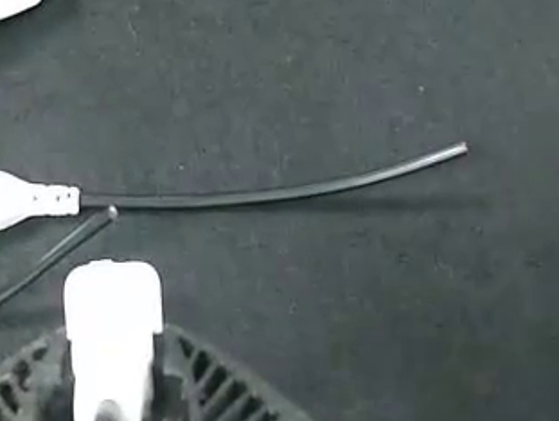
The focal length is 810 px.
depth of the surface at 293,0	31.5cm.
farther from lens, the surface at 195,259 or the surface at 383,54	The surface at 383,54.
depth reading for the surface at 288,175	28.2cm.
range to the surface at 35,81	28.6cm.
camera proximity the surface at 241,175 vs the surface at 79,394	The surface at 79,394.
